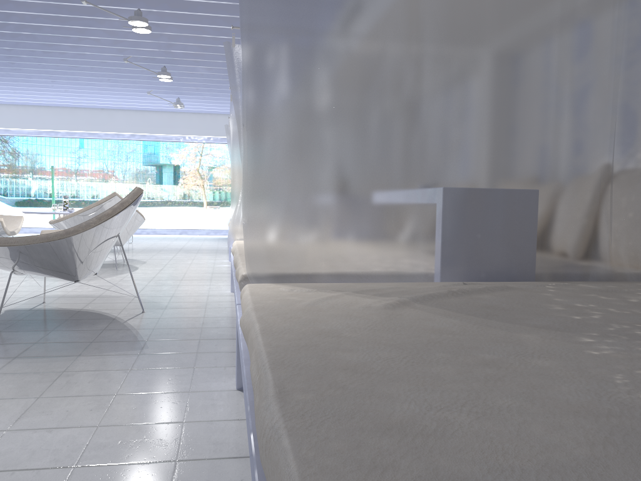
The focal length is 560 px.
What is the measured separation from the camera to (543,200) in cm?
224

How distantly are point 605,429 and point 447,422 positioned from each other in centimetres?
18

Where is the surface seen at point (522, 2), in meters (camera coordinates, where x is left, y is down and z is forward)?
(-0.78, -0.92, 2.15)

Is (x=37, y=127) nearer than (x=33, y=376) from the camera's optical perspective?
No

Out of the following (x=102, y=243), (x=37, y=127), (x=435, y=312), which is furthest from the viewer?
(x=37, y=127)

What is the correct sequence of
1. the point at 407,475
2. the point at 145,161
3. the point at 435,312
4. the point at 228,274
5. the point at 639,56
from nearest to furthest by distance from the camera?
the point at 407,475 < the point at 435,312 < the point at 639,56 < the point at 228,274 < the point at 145,161

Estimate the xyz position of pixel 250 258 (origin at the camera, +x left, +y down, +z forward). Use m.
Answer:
(0.25, 0.07, 2.00)

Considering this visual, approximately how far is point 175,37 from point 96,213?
2.27m

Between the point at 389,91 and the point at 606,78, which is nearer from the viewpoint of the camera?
the point at 389,91

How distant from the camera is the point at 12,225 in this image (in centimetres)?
652

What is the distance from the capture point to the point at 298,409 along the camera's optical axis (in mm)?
735

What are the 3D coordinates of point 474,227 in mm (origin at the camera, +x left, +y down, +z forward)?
(-602, -50, 2174)

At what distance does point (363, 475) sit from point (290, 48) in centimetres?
172

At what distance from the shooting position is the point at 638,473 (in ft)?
1.81

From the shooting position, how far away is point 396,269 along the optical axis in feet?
7.03

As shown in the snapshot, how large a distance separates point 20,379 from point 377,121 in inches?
64.7

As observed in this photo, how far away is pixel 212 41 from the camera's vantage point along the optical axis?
6292mm

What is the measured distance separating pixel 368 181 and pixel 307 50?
528mm

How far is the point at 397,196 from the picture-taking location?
213cm

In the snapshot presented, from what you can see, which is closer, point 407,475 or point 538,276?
point 407,475

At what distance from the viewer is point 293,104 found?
2.03m

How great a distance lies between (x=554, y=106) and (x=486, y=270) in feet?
2.34

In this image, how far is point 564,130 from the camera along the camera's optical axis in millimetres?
2214
